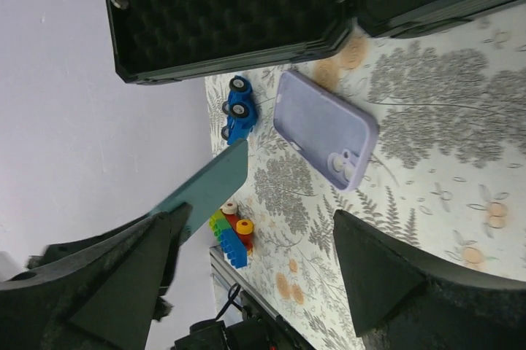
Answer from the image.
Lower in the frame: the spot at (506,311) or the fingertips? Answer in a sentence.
In the frame, the spot at (506,311) appears lower than the fingertips.
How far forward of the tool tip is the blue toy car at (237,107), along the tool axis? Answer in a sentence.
Counting only the direction the gripper points, the blue toy car at (237,107) is ahead of the jaw tips by 26.6 cm.
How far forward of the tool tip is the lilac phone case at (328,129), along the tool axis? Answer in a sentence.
Counting only the direction the gripper points, the lilac phone case at (328,129) is ahead of the jaw tips by 15.6 cm.
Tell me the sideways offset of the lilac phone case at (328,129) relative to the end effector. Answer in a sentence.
The side offset from the fingertips to the lilac phone case at (328,129) works out to 7.5 cm right.
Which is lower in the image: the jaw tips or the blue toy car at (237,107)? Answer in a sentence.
The jaw tips are lower in the image.
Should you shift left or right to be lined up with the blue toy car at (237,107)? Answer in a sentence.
To center on the blue toy car at (237,107), the arm must translate left.
